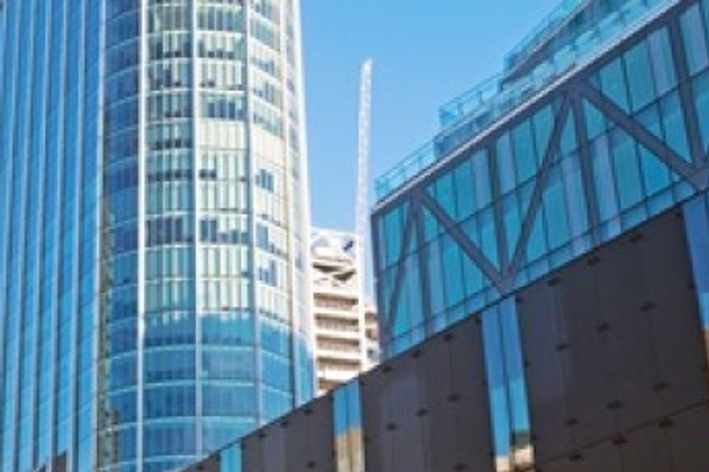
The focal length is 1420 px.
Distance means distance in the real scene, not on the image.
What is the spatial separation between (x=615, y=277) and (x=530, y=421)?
3.96 metres

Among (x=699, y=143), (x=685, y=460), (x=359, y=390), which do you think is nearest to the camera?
(x=685, y=460)

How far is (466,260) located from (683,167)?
11.0m

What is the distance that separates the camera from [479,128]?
189 ft

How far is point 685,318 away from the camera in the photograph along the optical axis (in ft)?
94.4

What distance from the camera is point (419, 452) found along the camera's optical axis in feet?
119

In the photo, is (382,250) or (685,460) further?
(382,250)

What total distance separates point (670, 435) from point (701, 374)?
4.81 ft

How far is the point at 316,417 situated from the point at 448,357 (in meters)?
6.94

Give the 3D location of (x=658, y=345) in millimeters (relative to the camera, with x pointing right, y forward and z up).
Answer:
(6221, 29327, -2247)

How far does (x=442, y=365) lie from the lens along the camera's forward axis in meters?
36.1

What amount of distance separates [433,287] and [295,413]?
1611 centimetres

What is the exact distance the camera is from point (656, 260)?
1179 inches

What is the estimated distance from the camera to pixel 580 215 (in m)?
51.4

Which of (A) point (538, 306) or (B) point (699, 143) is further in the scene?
(B) point (699, 143)

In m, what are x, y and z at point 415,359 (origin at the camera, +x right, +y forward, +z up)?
(1.60, 37.47, -3.27)

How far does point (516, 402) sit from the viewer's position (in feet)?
108

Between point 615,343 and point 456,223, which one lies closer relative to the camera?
point 615,343

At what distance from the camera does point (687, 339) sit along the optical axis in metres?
28.6

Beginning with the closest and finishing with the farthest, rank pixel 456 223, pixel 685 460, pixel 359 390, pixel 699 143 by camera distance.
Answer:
pixel 685 460, pixel 359 390, pixel 699 143, pixel 456 223

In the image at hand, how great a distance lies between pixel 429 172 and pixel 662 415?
31598mm

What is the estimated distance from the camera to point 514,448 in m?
32.8

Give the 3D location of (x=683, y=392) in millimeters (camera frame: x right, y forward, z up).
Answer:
(6533, 28474, -3125)
